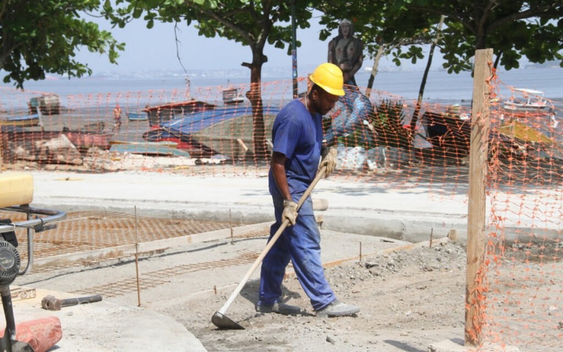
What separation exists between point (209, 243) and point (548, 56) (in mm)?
12591

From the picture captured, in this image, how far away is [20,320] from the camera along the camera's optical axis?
8.90 meters

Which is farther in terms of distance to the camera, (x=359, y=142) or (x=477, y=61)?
(x=359, y=142)

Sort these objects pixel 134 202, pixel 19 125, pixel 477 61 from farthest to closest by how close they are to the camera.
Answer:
pixel 19 125 > pixel 134 202 > pixel 477 61

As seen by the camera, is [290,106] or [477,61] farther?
[290,106]

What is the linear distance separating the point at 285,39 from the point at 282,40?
8cm

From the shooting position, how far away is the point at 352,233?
1694 cm

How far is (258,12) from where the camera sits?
98.9 feet

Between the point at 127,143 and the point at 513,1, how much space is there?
14767 millimetres

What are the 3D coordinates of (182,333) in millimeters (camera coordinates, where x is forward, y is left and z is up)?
(8798, 595, -945)

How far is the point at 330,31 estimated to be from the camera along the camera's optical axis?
31708mm

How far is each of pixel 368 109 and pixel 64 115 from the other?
28.9 meters

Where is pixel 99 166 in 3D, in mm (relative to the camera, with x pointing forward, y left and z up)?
(30926, 3843, 203)

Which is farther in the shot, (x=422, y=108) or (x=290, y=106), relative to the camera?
(x=422, y=108)

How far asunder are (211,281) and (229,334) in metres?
3.16

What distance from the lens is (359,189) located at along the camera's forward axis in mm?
21309

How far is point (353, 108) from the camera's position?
26.4 meters

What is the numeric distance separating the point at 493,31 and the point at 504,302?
15.5 metres

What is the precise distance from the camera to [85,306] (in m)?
9.93

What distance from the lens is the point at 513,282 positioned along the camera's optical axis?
40.2 ft

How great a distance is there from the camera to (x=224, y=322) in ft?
33.4

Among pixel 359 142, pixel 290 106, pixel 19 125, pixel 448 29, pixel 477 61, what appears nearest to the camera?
pixel 477 61

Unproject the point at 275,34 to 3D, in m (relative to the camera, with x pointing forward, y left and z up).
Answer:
(31.29, 0.13, 3.02)
